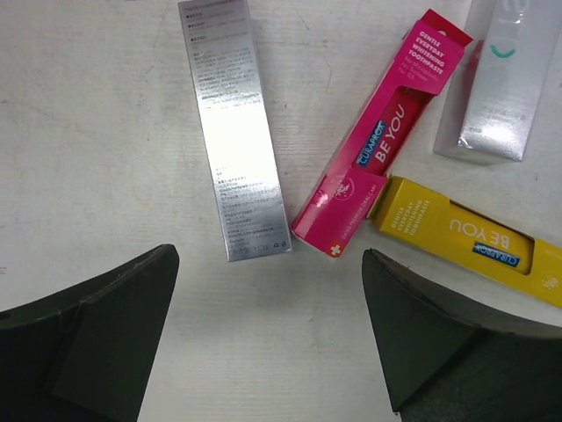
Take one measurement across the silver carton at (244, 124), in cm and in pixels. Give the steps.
Real size ≈ 4.2 cm
Endpoints: (202, 132), (267, 120)
Size in the image = √((267 - 202)² + (132 - 120)²) = 66 px
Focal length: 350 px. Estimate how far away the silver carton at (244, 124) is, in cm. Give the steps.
Depth = focal length · real size / size in the image = 350 · 4.2 / 66 = 22.3 cm
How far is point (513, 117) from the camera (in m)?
0.215
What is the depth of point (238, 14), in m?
0.214
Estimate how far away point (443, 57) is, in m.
0.217
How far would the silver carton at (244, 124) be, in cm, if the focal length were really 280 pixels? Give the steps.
Depth = focal length · real size / size in the image = 280 · 4.2 / 66 = 17.8 cm
